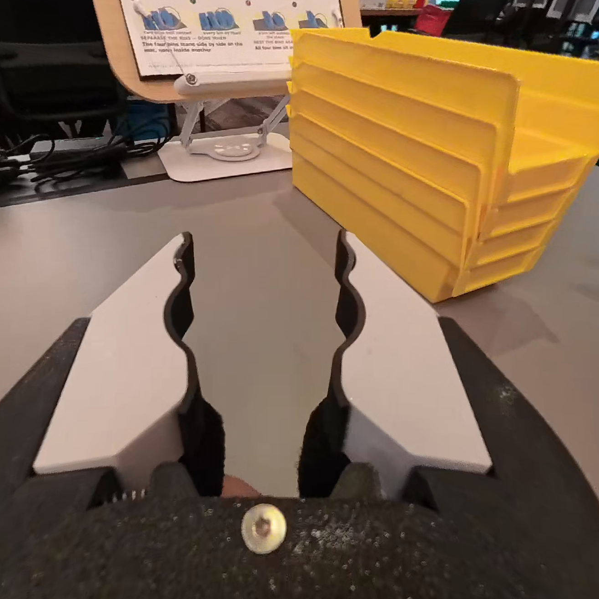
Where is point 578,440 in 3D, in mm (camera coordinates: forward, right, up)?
(249, 170, -85)

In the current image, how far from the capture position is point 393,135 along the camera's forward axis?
0.297 metres

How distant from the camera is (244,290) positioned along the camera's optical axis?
0.327 m

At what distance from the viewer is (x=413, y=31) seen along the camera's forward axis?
7.837 ft

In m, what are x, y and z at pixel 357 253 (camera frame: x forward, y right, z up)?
(0.121, 0.018, 0.016)

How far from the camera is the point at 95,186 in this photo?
18.03 inches

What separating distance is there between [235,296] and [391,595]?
283 mm

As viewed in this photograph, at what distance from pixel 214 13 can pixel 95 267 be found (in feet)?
1.052

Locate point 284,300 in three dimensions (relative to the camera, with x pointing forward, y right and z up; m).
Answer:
(0.320, -0.015, 0.001)

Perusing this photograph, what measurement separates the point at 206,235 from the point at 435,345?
33.8 centimetres

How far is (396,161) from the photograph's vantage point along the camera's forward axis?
0.304 m

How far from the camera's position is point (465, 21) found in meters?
2.390

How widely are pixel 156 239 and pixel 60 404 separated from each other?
338 mm

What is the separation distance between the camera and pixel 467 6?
2312mm

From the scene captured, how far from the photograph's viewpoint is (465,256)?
0.280m

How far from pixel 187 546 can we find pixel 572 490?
6.0 centimetres

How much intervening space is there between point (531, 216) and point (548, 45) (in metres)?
3.751

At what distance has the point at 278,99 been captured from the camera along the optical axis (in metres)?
3.475
